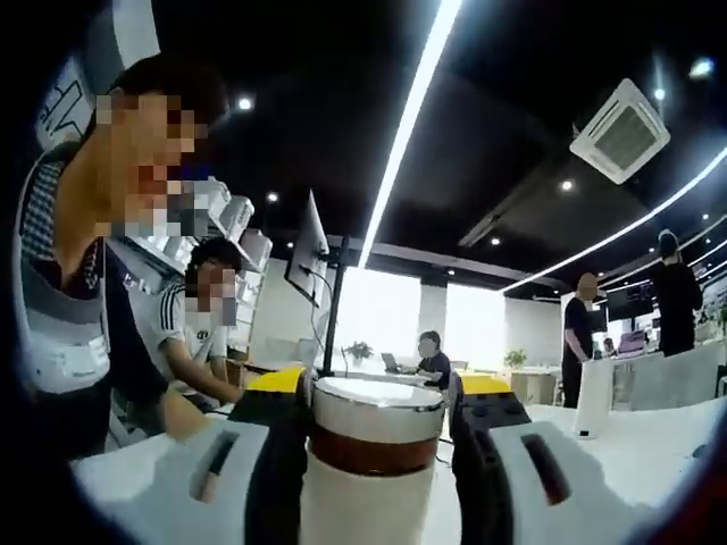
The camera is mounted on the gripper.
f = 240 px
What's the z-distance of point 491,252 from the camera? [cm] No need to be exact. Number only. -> 399
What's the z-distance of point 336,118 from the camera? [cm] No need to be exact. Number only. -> 201
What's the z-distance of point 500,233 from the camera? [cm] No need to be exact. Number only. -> 338
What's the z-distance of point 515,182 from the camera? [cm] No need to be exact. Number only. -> 237
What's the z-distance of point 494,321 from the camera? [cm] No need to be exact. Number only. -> 463
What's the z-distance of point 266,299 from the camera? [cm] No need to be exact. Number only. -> 380
